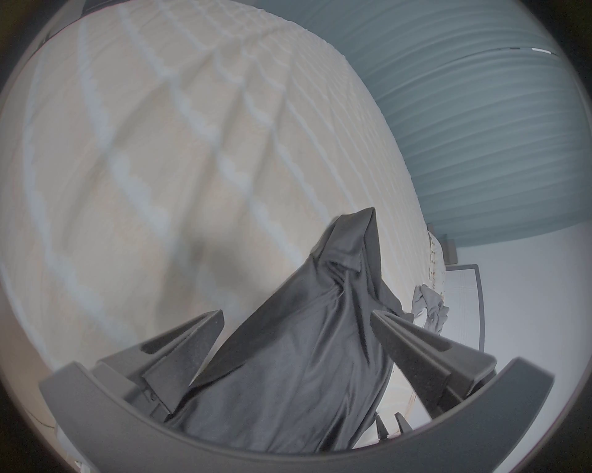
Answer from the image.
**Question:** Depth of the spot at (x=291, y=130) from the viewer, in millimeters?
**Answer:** Around 184 millimeters

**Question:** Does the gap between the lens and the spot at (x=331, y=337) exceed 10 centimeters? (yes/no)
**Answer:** Yes

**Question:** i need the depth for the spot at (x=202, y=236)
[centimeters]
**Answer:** Around 10.5 centimeters

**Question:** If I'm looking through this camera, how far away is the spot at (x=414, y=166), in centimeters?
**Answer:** Around 113.4 centimeters

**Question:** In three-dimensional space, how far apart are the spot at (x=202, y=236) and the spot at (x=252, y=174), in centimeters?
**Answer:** Around 7.1 centimeters

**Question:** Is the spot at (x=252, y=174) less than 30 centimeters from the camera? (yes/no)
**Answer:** Yes

